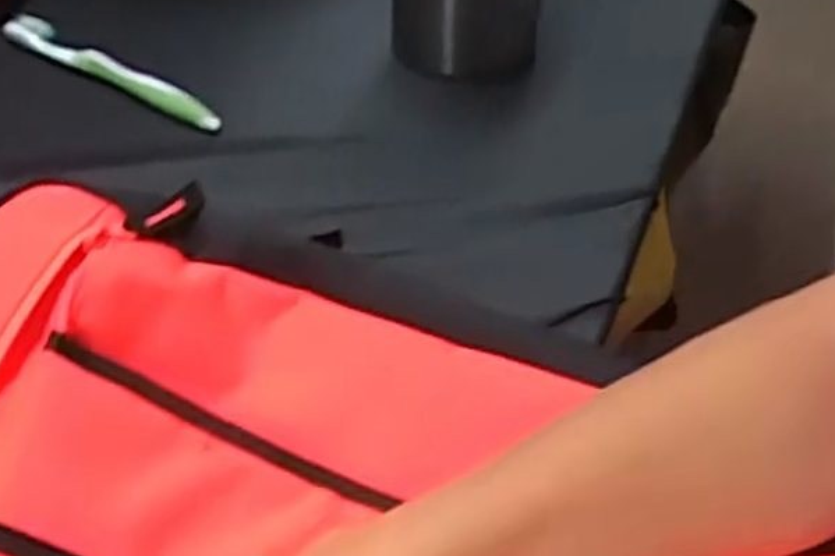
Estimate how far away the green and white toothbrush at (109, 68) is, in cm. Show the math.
Edges: (7, 21), (222, 123)
Physical size parallel to the image plane ≈ 15.1 cm
Size in pixels = sqrt((222 - 7)^2 + (123 - 21)^2) = 238 px
Focal length ≈ 1040 px
Depth = focal length * physical size / size in pixels = 1040 * 15.1 / 238 = 66.0 cm
